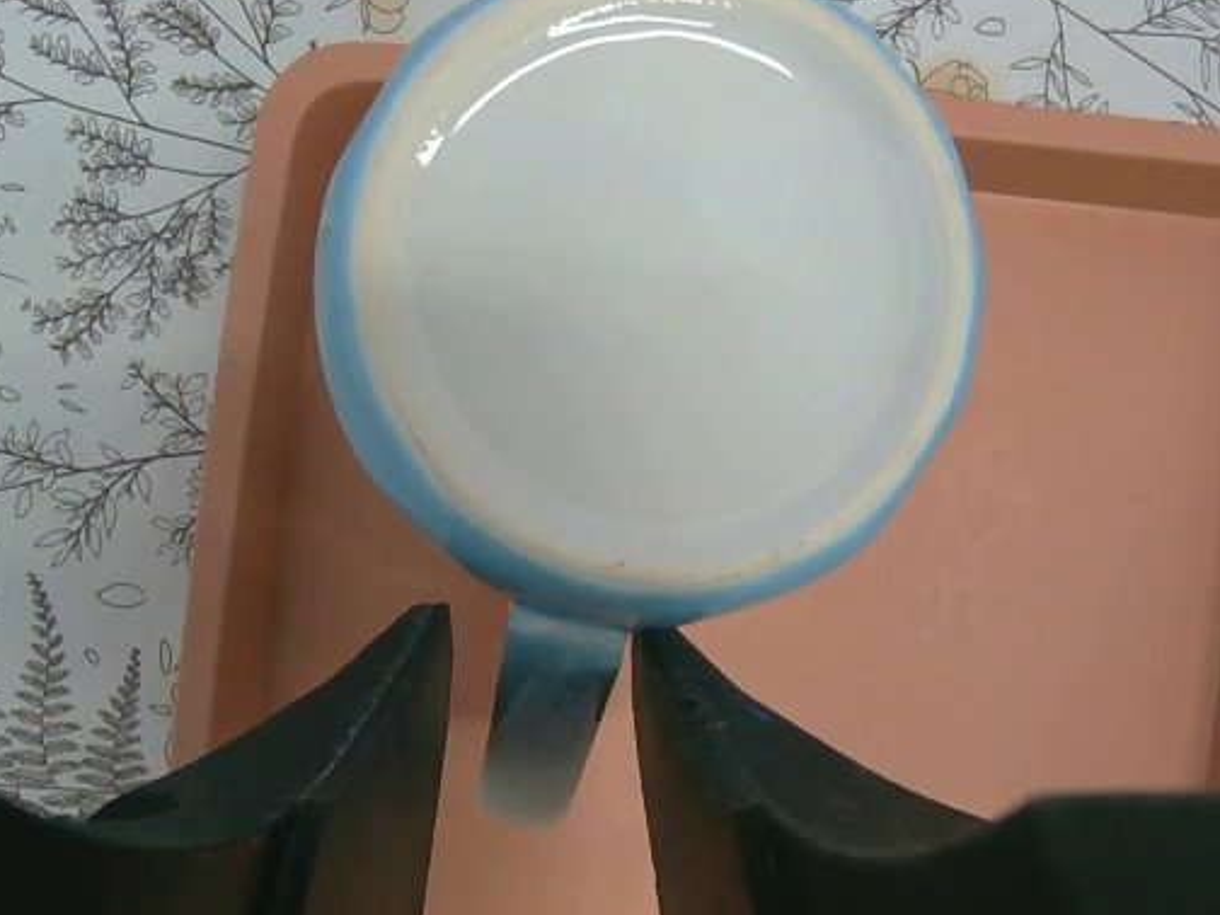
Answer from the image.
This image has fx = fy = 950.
Query: A card covers exactly one half of the image, left or right. Which half must it be if the part of the orange tray @ (1112, 536) is showing?
Result: Left
Query: The orange tray @ (1112, 536) sits toward which compass direction, east or west, if this photo was taken with the camera level and looking north?
Result: East
